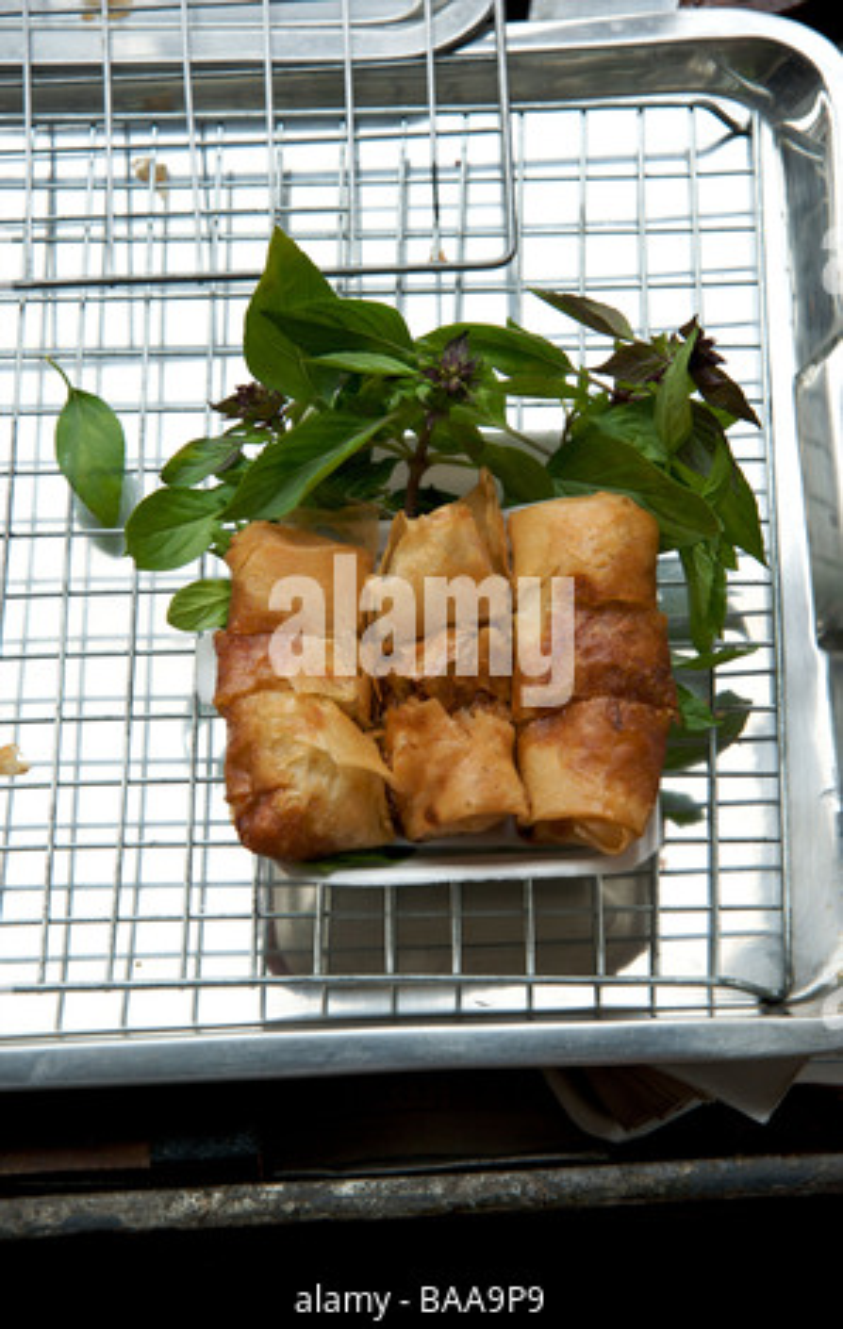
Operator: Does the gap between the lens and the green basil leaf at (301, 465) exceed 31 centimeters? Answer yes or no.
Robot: Yes.
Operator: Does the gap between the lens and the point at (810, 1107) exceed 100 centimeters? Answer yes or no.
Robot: No.
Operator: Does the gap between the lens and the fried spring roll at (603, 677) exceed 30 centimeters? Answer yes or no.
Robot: Yes.
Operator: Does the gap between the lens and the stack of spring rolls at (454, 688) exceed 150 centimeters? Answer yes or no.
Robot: No.
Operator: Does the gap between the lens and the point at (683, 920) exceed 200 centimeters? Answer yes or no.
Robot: No.
